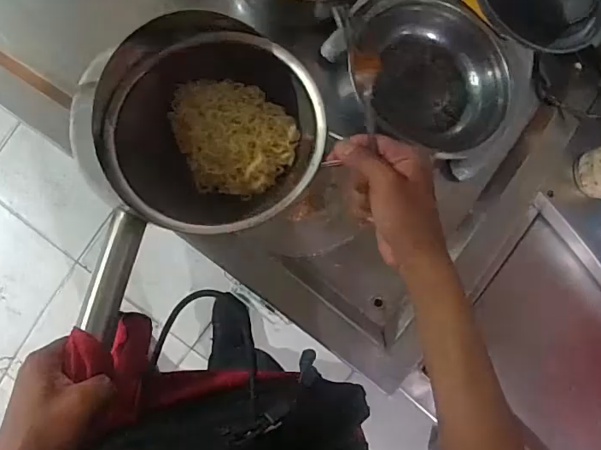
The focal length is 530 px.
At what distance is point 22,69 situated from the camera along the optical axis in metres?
0.582

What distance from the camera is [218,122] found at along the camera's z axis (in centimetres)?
46.8

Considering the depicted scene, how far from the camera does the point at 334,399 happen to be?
40.1cm

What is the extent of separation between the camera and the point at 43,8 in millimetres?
596

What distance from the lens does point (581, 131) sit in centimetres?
66.9

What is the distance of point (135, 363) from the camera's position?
40.9 cm

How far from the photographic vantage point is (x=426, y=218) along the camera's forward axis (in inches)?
16.00
